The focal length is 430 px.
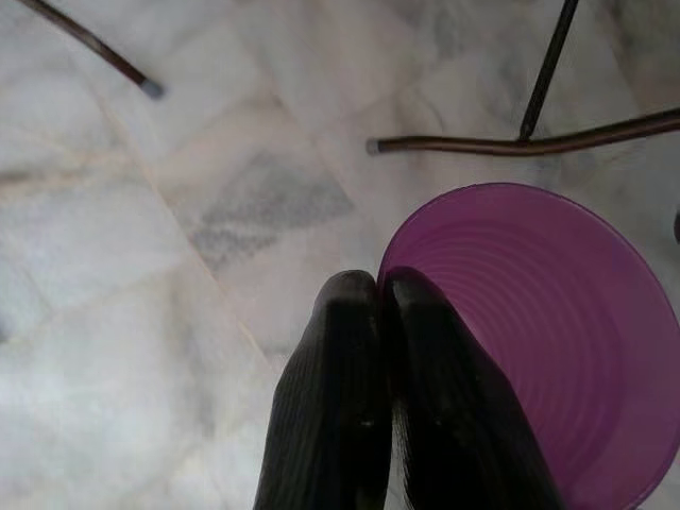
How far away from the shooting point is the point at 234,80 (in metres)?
0.78

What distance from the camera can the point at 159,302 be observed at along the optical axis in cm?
67.4

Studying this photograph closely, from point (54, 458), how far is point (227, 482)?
253 millimetres

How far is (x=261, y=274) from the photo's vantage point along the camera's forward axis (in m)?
0.69

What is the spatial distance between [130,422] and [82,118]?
1.655 feet

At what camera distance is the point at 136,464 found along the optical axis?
629 millimetres

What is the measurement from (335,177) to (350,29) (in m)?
0.31

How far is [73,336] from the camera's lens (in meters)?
0.66

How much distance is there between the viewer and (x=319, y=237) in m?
0.70

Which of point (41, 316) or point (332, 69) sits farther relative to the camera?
point (332, 69)

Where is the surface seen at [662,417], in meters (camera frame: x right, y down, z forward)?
(0.071, 0.037, 0.098)

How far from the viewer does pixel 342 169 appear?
2.424 feet

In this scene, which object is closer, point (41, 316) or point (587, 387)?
point (587, 387)

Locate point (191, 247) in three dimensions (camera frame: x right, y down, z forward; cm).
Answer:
(-24.4, -1.0, 69.3)

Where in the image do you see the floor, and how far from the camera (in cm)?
(160, 214), 70.0 cm

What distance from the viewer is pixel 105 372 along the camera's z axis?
65.1cm

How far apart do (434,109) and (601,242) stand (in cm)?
72.5
